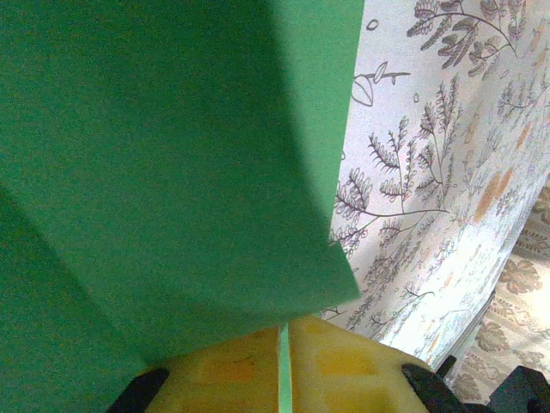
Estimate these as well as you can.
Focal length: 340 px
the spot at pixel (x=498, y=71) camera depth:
6 in.
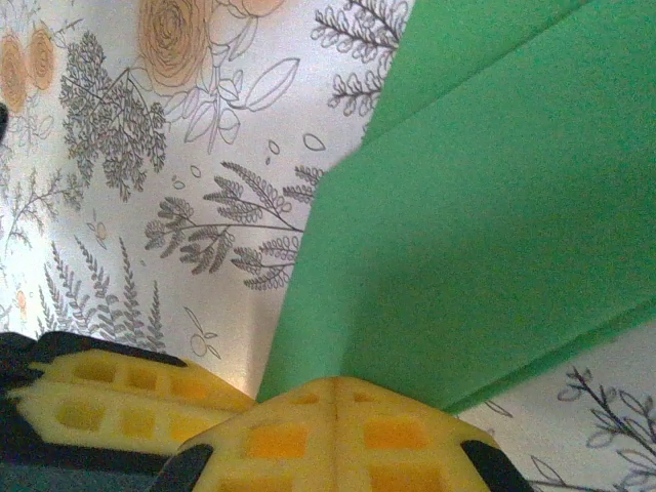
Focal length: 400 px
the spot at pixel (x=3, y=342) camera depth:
4 in.
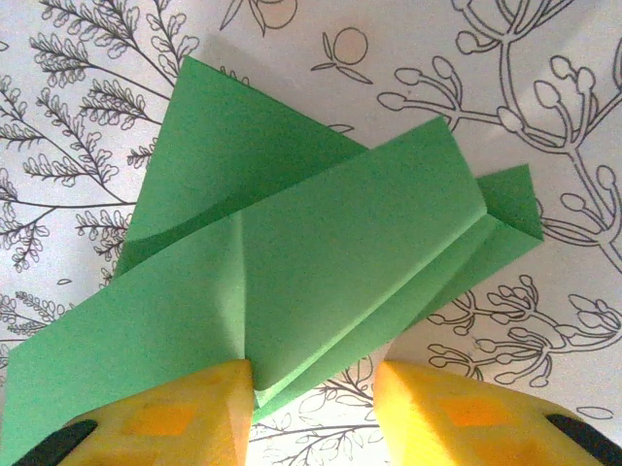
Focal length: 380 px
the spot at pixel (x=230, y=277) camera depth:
3 in.
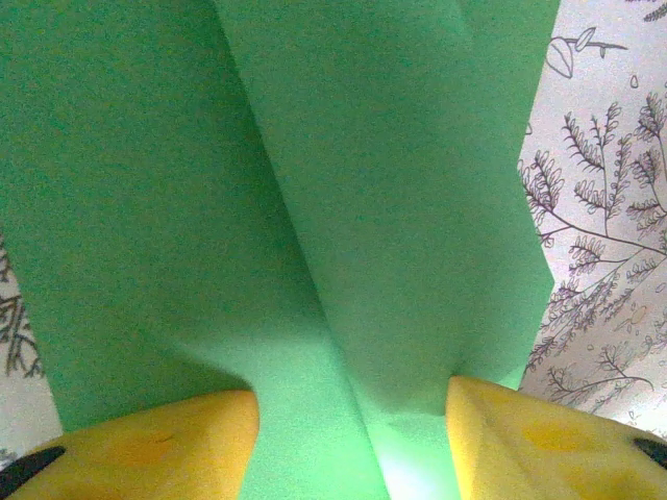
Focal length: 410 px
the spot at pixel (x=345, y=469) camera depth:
4 in.
